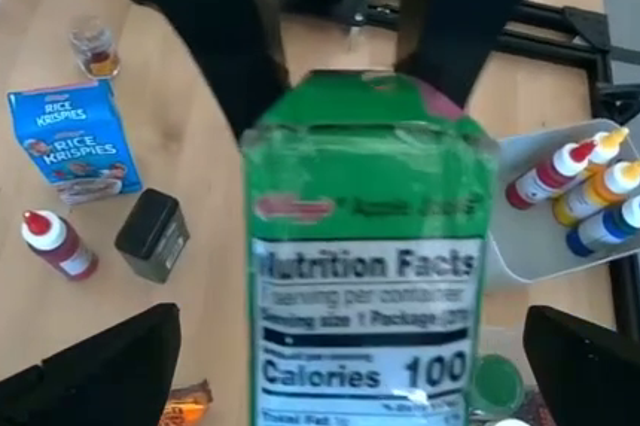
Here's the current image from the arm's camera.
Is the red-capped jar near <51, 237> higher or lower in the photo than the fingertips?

Higher.

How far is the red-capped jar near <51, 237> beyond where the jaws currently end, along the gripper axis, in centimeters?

24.2 cm.

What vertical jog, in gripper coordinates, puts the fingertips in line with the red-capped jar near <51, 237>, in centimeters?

Down by 6.6 cm.

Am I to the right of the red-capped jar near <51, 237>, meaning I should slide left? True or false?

True.

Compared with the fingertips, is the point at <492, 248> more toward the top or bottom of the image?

Top.

